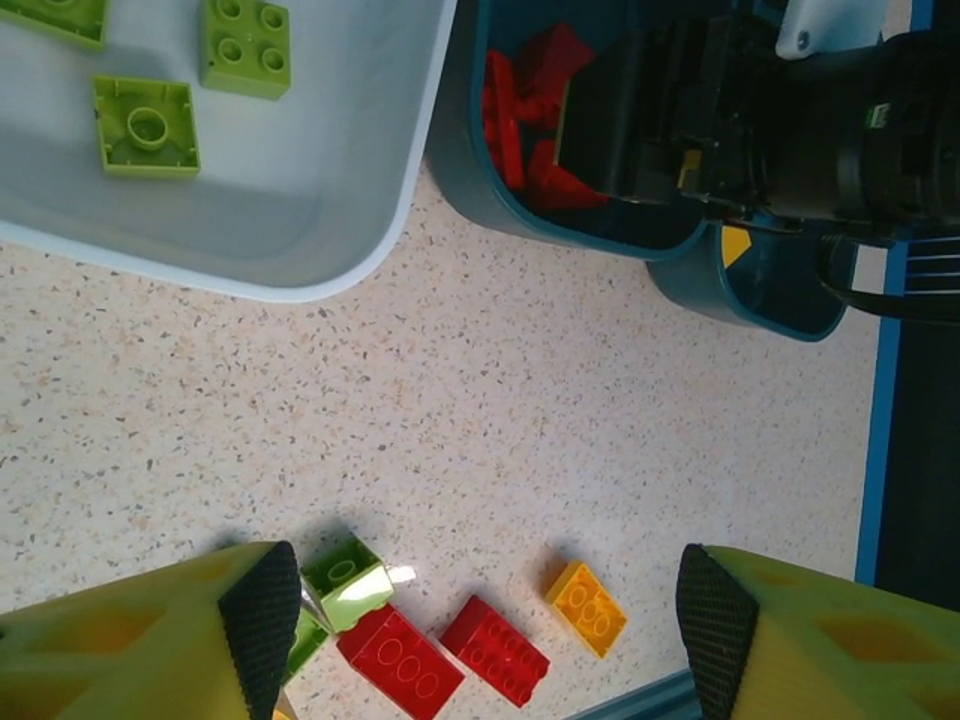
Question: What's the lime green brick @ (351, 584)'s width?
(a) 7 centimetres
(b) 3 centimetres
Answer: (b)

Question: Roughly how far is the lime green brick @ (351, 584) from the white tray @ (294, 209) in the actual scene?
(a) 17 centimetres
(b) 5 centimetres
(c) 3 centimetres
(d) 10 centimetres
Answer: (a)

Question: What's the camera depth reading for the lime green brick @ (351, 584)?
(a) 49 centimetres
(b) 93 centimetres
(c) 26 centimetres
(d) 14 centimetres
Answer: (c)

